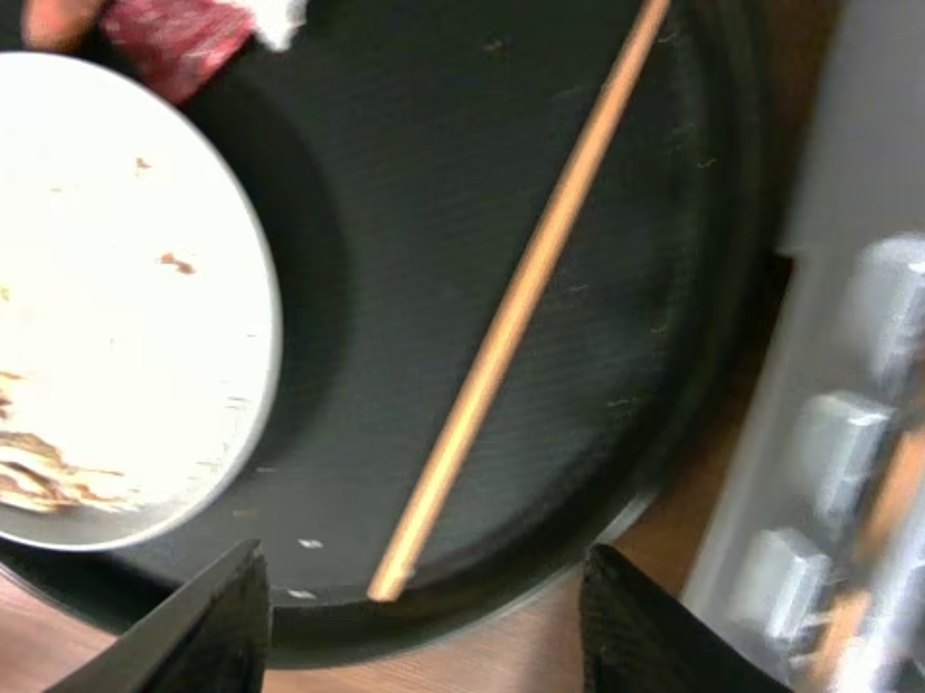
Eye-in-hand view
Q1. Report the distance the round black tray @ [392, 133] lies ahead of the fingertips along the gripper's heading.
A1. About 16.8 centimetres.

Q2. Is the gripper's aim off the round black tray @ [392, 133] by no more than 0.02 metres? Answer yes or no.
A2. no

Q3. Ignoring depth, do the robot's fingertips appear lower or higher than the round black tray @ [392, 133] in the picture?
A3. Lower.

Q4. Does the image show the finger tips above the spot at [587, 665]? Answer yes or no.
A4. Yes.

